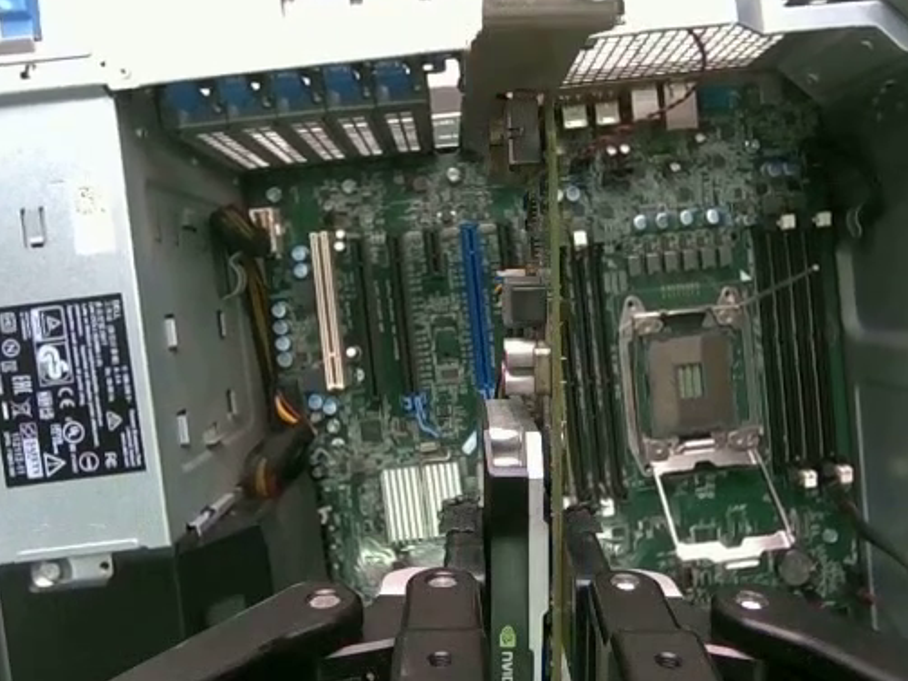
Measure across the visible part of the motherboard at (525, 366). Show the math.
Actual span: about 31.5 cm
Endpoints: (284, 387), (838, 339)
Span in pixels = sqrt((838 - 284)^2 + (387 - 339)^2) = 556 px
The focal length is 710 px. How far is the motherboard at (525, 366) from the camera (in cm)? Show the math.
Distance from the camera = focal length * actual span / span in pixels = 710 * 31.5 / 556 = 40.2 cm
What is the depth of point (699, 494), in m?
0.407
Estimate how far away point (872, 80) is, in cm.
31.5
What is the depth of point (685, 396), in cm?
40.3
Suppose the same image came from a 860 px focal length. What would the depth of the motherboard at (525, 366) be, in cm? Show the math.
Distance from the camera = focal length * actual span / span in pixels = 860 * 31.5 / 556 = 48.7 cm
